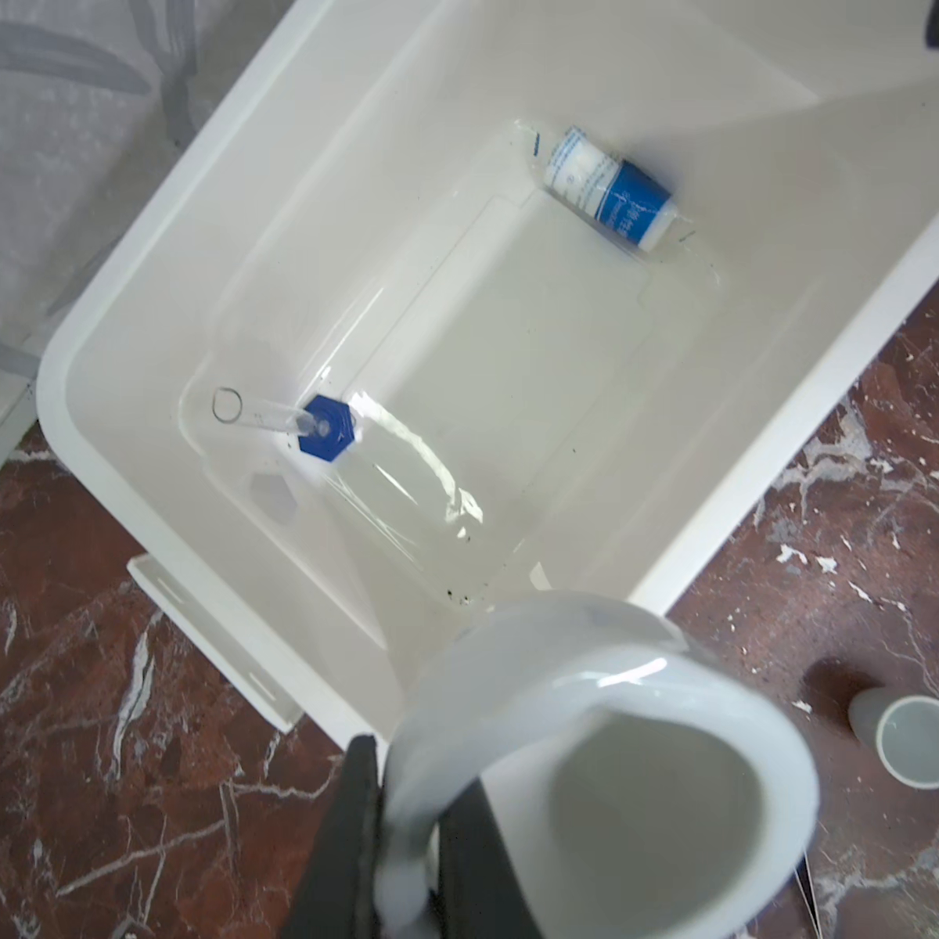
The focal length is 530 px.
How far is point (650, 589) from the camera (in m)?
0.175
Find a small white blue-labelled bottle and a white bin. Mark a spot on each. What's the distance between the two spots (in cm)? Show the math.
Small white blue-labelled bottle: pixel (600, 184), depth ≈ 32.4 cm
White bin: pixel (350, 252), depth ≈ 31.5 cm
Offset in the image plane ≈ 15.9 cm
Depth offset = 32.4 - 31.5 = 0.9 cm
Distance = √(offset in the image plane² + depth offset²) = √(15.9² + 0.9²) = 15.9 cm
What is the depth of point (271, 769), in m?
0.367
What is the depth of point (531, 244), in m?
0.356
